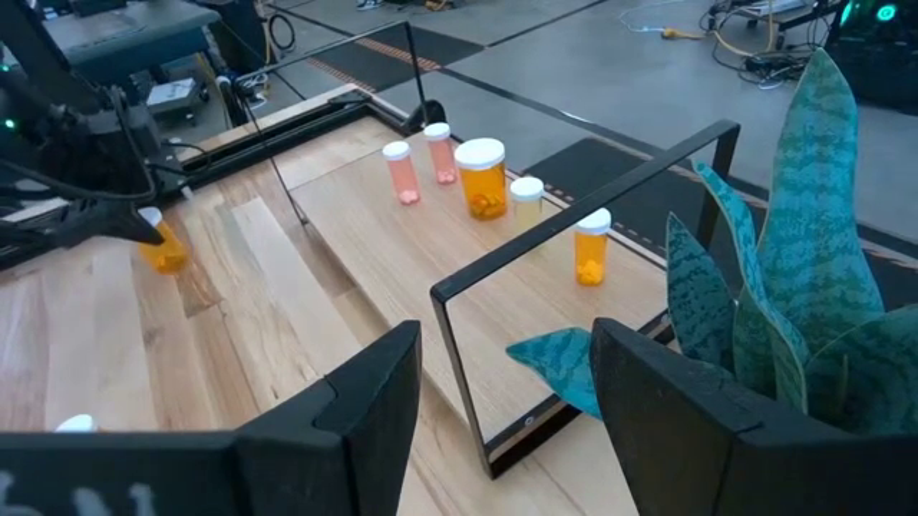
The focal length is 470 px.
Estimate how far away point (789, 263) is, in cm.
19.9
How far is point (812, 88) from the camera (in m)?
0.191
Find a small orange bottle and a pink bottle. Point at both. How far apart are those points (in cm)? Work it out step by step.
Small orange bottle: at (167, 255), depth ≈ 53.6 cm
Pink bottle: at (396, 151), depth ≈ 45.1 cm
Gap across the image ≈ 29.7 cm
Depth gap = 53.6 − 45.1 = 8.5 cm
Distance = √(gap across the image² + depth gap²) = √(29.7² + 8.5²) = 30.9 cm
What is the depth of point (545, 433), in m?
0.326
